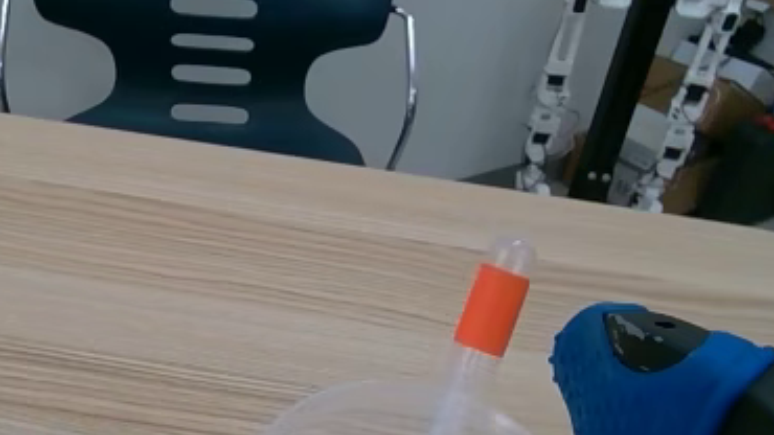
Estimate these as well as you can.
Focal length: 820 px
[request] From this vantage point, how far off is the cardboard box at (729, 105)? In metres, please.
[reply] 1.788
